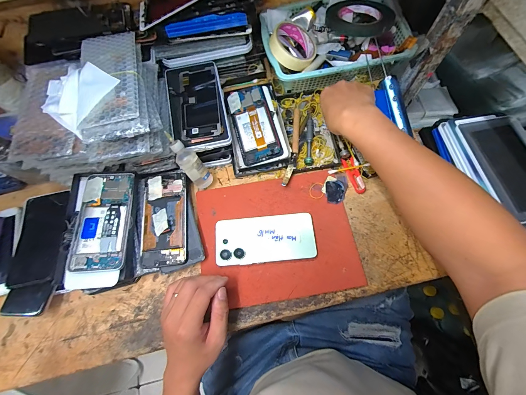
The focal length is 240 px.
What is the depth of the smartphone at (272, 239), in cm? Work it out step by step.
Opposite edges: (215, 244), (314, 234)
Physical size across the view ~ 16.3 cm
Size in pixels = sqrt((314 - 215)**2 + (244 - 234)**2) = 100 px
Depth = focal length * physical size / size in pixels = 240 * 16.3 / 100 = 39.1 cm
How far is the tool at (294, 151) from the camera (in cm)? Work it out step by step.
Opposite edges: (298, 106), (285, 186)
Physical size across the view ~ 14.7 cm
Size in pixels = sqrt((298 - 285)**2 + (186 - 106)**2) = 81 px
Depth = focal length * physical size / size in pixels = 240 * 14.7 / 81 = 43.6 cm
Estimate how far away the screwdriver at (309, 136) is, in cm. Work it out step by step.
Opposite edges: (310, 113), (308, 166)
Physical size across the view ~ 9.9 cm
Size in pixels = sqrt((310 - 308)**2 + (166 - 113)**2) = 53 px
Depth = focal length * physical size / size in pixels = 240 * 9.9 / 53 = 44.8 cm
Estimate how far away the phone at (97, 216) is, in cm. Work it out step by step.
Opposite edges: (107, 173), (96, 271)
Physical size across the view ~ 15.5 cm
Size in pixels = sqrt((107 - 96)**2 + (271 - 173)**2) = 99 px
Depth = focal length * physical size / size in pixels = 240 * 15.5 / 99 = 37.6 cm
